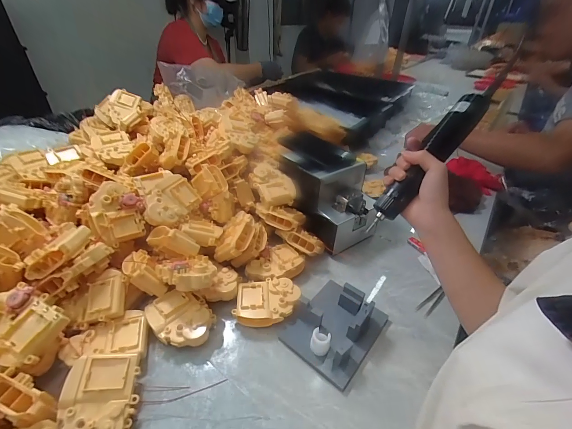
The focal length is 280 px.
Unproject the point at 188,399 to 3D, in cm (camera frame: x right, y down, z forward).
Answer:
(-11.9, 22.7, 34.7)

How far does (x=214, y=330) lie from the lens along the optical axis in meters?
0.42

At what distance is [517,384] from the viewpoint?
0.18 metres

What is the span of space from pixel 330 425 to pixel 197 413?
157 mm

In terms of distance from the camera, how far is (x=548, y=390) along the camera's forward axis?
167mm

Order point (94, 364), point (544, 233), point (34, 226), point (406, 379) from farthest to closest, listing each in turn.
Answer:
point (544, 233) > point (34, 226) > point (406, 379) > point (94, 364)

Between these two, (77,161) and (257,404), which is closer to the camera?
(257,404)

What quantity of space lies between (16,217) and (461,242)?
2.053 feet

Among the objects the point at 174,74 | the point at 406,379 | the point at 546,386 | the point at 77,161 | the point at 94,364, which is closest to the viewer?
the point at 546,386

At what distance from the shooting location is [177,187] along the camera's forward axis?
48.6 centimetres

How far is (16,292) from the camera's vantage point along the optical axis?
346mm

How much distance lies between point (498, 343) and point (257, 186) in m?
0.42

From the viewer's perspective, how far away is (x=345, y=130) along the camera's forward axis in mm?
803

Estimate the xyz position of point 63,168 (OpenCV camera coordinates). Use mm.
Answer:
(-432, -89, 549)

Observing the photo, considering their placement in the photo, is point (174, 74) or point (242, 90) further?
point (174, 74)

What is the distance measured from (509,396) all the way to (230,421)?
28.4cm

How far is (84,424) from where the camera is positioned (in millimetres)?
296

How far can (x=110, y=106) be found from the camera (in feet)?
2.60

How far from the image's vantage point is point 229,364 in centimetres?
38.2

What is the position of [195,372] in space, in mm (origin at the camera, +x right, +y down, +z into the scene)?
(-119, 208, 372)

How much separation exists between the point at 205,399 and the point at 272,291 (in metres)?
0.16

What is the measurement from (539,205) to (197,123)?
3.048 feet

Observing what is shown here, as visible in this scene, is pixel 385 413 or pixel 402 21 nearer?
pixel 385 413
